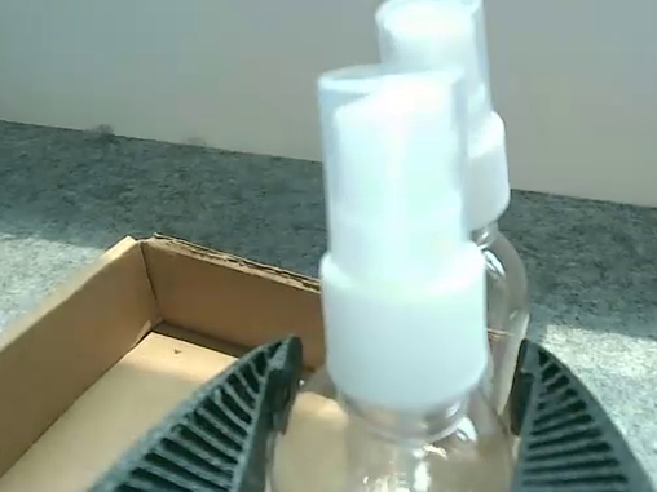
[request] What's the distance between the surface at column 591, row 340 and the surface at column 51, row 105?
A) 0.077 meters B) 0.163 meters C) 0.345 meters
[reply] C) 0.345 meters
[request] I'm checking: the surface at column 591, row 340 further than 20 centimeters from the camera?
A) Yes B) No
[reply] A) Yes
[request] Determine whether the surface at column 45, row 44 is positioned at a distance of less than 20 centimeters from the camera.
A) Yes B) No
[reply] B) No
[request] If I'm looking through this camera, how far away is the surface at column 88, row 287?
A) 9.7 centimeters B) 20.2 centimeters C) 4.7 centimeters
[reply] B) 20.2 centimeters
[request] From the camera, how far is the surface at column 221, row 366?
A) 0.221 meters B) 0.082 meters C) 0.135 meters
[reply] A) 0.221 meters
